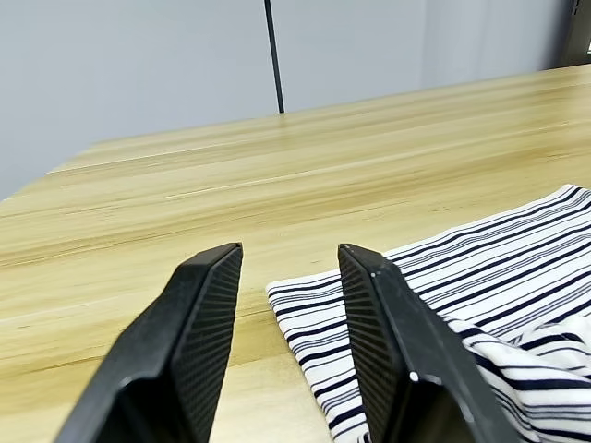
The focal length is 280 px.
| farther from viewpoint pixel (80, 300) vs pixel (459, 156) | Pixel (459, 156) |
| distance camera to pixel (457, 259) | 211 millimeters |
| pixel (406, 216) camera distance | 276 millimeters |
| viewer distance to pixel (383, 298) | 64 millimeters |
